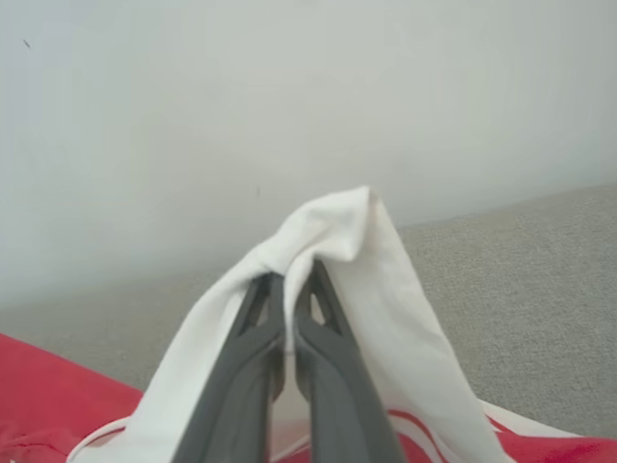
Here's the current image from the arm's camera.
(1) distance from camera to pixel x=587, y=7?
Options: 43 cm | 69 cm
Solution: 43 cm
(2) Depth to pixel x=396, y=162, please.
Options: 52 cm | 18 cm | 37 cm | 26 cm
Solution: 52 cm
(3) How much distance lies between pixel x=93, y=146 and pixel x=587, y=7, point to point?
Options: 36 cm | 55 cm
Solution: 55 cm
